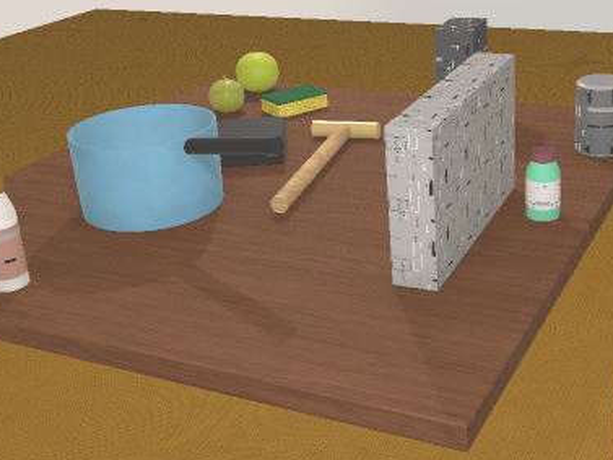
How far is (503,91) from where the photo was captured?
121.7cm

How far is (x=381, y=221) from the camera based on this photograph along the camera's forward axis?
125.4cm

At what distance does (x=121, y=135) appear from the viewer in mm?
1424

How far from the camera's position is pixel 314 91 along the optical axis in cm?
172.6

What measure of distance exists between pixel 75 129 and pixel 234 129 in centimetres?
26.3

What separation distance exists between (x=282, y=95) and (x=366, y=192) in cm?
43.7

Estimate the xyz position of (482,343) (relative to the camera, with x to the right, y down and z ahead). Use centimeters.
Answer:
(17.6, 11.4, 96.1)

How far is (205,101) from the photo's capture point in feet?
6.005

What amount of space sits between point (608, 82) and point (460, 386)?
66.5cm

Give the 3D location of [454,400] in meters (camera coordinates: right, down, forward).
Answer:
(0.135, 0.155, 0.878)

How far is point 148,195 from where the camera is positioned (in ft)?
4.167

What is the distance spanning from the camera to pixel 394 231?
3.484ft

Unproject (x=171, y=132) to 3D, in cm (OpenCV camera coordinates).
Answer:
(-19.8, -14.4, 143.4)

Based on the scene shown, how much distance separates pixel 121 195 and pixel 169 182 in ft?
0.212

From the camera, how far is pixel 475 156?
1.140 metres

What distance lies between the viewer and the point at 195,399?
96.43 inches

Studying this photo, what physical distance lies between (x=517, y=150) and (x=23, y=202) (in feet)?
2.413
